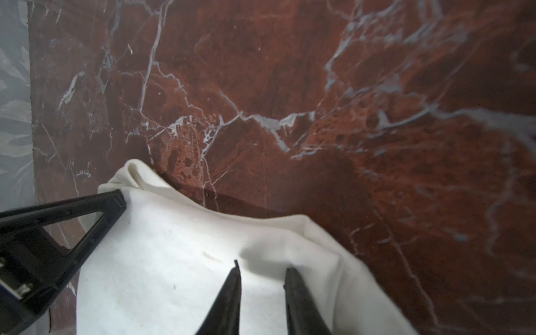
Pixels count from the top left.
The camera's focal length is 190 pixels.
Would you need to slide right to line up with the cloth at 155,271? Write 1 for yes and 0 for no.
0
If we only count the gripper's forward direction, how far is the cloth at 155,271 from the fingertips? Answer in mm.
34
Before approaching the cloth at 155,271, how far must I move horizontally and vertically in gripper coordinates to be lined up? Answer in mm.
left by 79; down by 42
